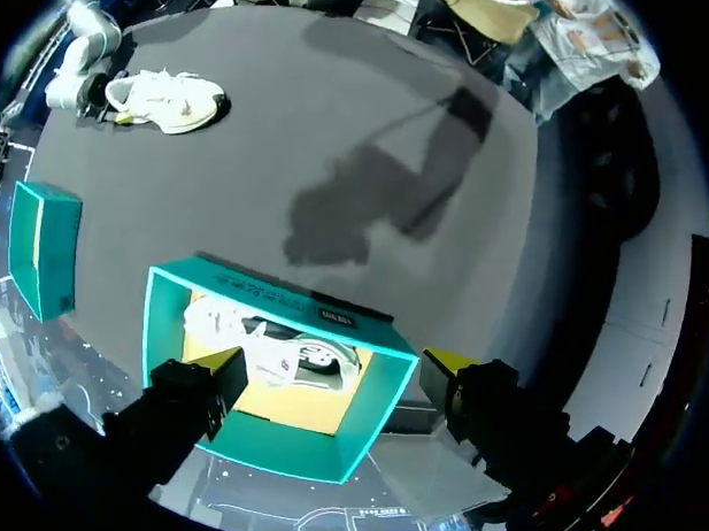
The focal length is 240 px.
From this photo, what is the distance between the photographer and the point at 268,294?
326mm

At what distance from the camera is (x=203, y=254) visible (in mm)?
367

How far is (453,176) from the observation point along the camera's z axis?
42.1 centimetres

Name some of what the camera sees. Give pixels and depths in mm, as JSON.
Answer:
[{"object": "box", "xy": [365, 421], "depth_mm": 348}]

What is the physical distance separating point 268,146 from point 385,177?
0.692 feet

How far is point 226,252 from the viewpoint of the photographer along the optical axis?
37.4 cm

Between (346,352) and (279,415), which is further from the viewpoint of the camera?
(279,415)

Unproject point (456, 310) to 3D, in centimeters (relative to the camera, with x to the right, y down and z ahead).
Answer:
(20.6, 9.1, 45.5)

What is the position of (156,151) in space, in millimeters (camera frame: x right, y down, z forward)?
(-389, -228, 322)

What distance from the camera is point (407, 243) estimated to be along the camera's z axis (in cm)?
42.1

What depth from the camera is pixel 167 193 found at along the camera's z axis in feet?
1.115

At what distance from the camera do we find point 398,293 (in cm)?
43.0

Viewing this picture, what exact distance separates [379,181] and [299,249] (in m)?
0.180

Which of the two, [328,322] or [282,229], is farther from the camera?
[282,229]

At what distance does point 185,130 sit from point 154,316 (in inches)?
13.06

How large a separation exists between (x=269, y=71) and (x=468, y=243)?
0.519m

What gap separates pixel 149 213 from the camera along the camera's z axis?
336 mm
